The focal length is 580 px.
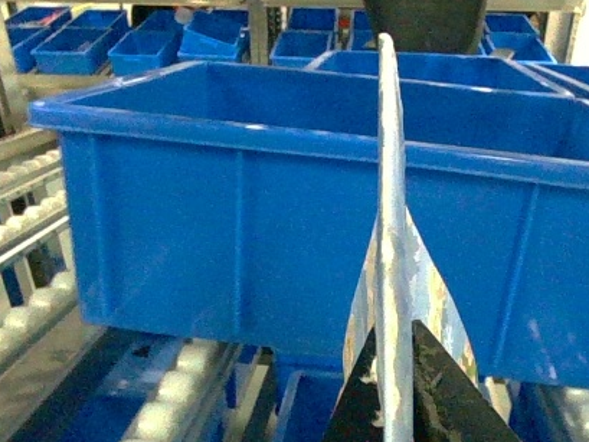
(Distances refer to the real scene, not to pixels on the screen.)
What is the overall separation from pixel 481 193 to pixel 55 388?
33.0 cm

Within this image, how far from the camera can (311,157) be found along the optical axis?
37.1 centimetres

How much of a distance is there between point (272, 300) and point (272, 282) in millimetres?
14

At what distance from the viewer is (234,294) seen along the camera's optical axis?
0.426 meters

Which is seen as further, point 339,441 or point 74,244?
point 74,244

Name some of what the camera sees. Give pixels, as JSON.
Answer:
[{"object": "flower gift bag", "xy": [395, 285]}]

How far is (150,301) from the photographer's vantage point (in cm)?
44.3

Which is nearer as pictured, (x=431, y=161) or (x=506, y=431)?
(x=506, y=431)

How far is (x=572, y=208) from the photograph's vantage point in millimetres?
358

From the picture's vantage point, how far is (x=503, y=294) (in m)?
0.389

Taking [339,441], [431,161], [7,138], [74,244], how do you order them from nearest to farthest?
[339,441]
[431,161]
[74,244]
[7,138]

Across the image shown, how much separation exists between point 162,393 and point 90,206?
14.0 cm

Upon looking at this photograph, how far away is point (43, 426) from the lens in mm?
419

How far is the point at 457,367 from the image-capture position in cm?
7.8

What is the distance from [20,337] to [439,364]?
1.647ft

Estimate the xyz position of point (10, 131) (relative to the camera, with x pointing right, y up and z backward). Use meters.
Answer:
(-0.545, 0.174, -1.171)

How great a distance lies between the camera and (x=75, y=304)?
1.822ft

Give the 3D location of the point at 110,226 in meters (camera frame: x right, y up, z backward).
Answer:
(-0.129, -0.004, -0.423)
